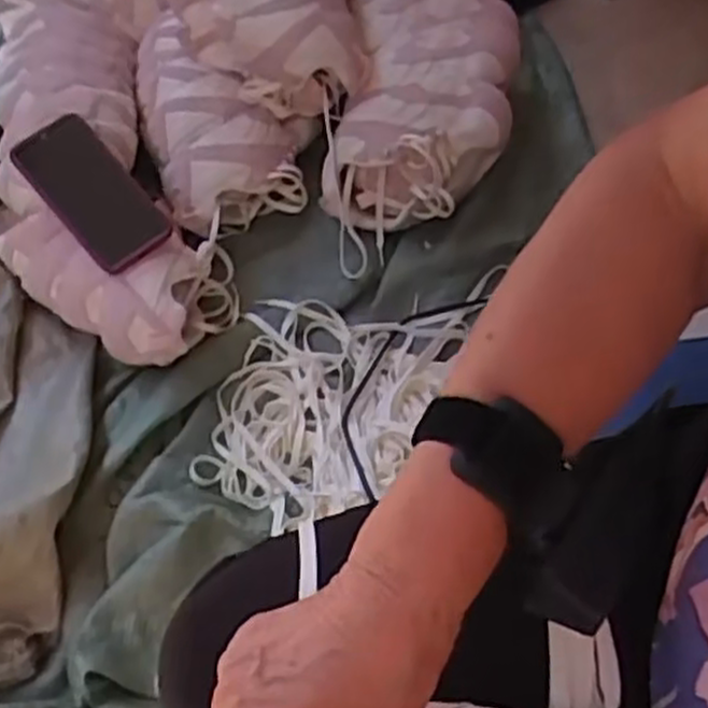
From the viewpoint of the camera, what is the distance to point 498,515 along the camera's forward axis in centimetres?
30.6

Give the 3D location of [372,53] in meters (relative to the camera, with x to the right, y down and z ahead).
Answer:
(0.022, -0.342, 0.960)

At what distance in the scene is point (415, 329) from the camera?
0.898 m

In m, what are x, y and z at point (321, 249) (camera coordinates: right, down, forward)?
(-0.036, -0.118, 0.950)

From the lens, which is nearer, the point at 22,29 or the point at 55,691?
the point at 55,691

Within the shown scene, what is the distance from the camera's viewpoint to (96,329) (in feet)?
2.868

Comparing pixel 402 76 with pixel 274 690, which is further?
pixel 402 76

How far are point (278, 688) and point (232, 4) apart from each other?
0.766 meters

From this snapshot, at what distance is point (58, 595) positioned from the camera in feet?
2.437

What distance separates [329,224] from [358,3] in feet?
0.864

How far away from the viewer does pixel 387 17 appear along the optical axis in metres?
0.970

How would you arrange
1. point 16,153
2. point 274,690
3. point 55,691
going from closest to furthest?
point 274,690
point 55,691
point 16,153

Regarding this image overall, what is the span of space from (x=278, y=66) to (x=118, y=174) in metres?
0.204

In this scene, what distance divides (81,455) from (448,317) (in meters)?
0.390

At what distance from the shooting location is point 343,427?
0.841 m

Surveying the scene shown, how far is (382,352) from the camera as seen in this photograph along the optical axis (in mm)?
897

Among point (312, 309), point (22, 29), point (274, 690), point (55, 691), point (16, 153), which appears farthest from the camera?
point (22, 29)

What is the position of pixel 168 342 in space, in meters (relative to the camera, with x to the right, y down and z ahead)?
(-0.180, -0.011, 0.835)

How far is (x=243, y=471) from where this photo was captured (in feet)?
2.711

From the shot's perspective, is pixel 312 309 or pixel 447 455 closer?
pixel 447 455

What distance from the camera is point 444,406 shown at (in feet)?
1.091

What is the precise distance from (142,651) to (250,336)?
326 millimetres

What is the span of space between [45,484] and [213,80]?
0.476 meters
